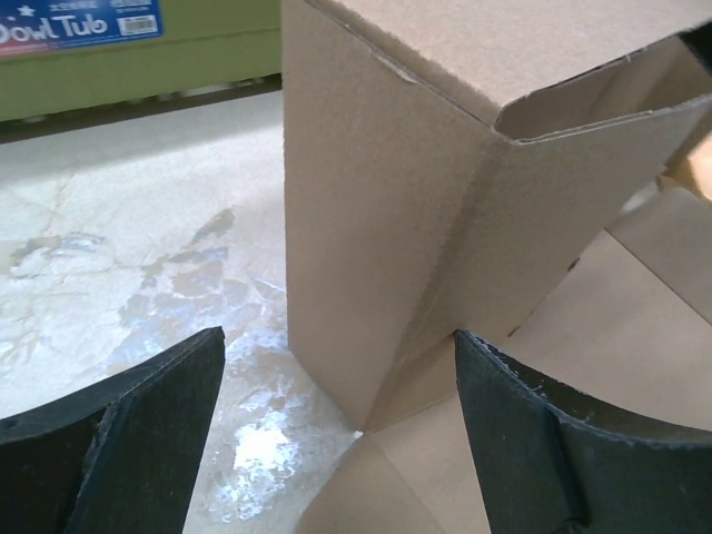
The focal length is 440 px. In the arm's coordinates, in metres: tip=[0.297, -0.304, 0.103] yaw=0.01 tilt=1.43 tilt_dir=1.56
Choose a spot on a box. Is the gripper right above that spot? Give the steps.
Box: pixel (468, 138)
Where the gripper would land: (314, 413)
Error right in the image ≈ 0.011 m
Error up in the image ≈ 0.003 m
Image right, in the arm's axes = (cos(yaw), sin(yaw)) = (cos(0.01), sin(0.01)) = (1.000, 0.010)
Image up, in the arm's axes = (-sin(yaw), cos(yaw)) = (-0.010, 1.000)
Move = error right · image right + error up · image up = 0.011 · (1.000, 0.010) + 0.003 · (-0.010, 1.000) = (0.011, 0.003) m
Target = tip + move = (0.297, -0.304) + (0.011, 0.003) = (0.308, -0.301) m
Length of the move = √(0.011² + 0.003²) = 0.011 m
Lined up (within 0.02 m)? 0.011 < 0.02, so yes
